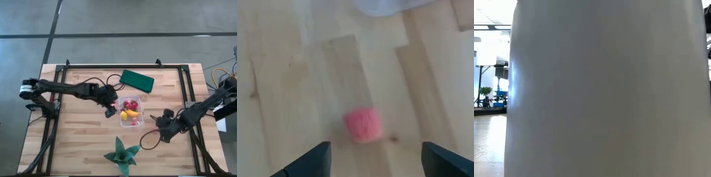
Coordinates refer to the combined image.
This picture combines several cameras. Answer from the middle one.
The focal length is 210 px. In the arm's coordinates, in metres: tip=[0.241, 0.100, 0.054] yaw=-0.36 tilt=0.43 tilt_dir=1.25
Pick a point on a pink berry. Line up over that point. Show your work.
Pink berry: pixel (363, 124)
Where the gripper would land: (377, 144)
Offset right in the picture ≈ -0.011 m
Offset up in the picture ≈ 0.015 m
Picture right, in the arm's axes = (cos(yaw), sin(yaw)) = (cos(-0.36), sin(-0.36)) = (0.936, -0.352)
Picture up, in the arm's axes = (-sin(yaw), cos(yaw)) = (0.352, 0.936)
Move = offset right × picture right + offset up × picture up = -0.011 × (0.936, -0.352) + 0.015 × (0.352, 0.936) = (-0.005, 0.018) m
Goal = tip + move = (0.241, 0.100) + (-0.005, 0.018) = (0.236, 0.118) m
Distance to move = √((-0.005)² + 0.018²) = 0.019 m
Already lined up (within 0.02 m)? 0.019 < 0.02, so yes
